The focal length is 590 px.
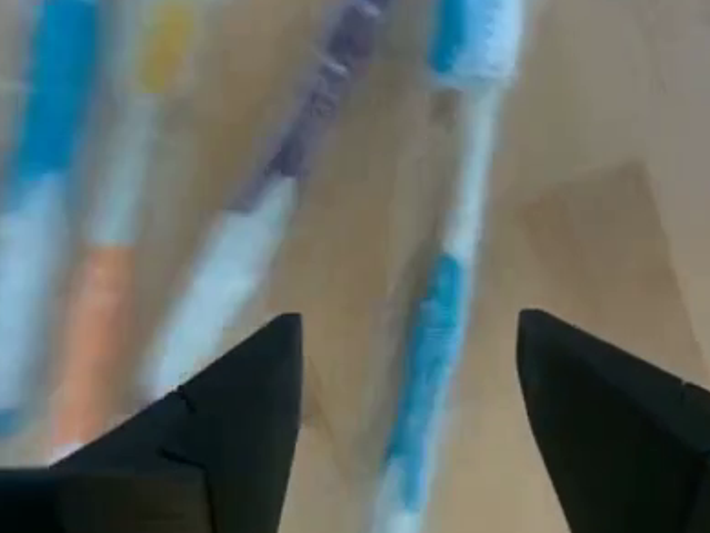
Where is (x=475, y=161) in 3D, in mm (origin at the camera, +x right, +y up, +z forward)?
(26, 23, 127)

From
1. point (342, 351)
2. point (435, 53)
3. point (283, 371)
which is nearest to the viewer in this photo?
point (283, 371)

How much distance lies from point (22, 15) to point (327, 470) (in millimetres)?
127

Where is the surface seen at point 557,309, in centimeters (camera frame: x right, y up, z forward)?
(4.7, -1.0, 13.7)

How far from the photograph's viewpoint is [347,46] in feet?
0.403

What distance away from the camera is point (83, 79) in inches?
5.01

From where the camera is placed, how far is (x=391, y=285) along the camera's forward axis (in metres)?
0.137

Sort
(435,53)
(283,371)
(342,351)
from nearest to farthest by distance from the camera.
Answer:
(283,371) → (435,53) → (342,351)

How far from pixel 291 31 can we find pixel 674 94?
0.270 feet

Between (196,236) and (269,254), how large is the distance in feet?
0.056

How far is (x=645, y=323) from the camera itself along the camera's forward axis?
0.137 metres

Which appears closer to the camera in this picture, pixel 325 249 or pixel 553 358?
pixel 553 358

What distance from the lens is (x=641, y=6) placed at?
11.8 cm

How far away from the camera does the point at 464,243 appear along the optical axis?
0.133 meters

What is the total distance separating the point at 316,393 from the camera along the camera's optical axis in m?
0.146

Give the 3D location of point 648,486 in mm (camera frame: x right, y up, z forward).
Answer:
(34, -25, 69)

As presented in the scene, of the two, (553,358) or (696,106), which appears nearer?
(553,358)

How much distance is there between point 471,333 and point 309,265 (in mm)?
41

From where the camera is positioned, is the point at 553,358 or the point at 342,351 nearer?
the point at 553,358

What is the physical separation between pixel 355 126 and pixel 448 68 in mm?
23

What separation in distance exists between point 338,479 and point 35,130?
11.0 cm

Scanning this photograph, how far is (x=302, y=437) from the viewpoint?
0.150 metres

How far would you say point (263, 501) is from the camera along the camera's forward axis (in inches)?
3.14
